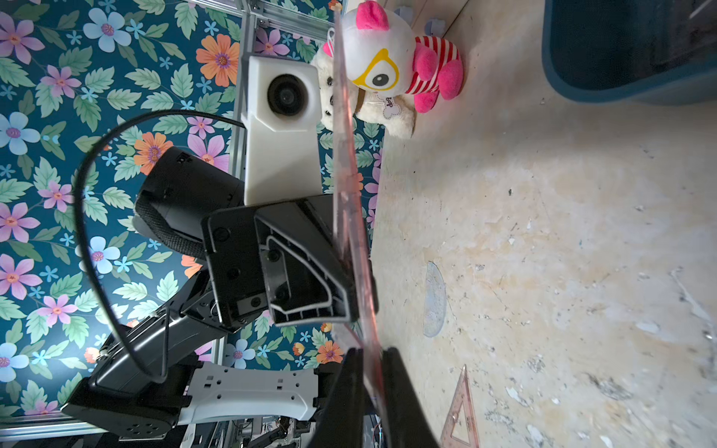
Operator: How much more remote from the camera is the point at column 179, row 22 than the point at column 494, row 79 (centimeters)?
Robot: 34.2cm
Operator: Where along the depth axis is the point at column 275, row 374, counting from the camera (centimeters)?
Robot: 42.5cm
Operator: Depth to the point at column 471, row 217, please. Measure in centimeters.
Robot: 30.4cm
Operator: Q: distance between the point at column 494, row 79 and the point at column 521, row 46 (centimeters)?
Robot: 3.9cm
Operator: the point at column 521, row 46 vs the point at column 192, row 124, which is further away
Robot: The point at column 192, row 124
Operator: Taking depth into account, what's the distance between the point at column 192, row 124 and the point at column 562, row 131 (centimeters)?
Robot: 79.4cm
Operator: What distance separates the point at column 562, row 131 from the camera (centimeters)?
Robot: 20.7cm
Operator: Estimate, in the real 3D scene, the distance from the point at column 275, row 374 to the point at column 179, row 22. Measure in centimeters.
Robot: 80.6cm
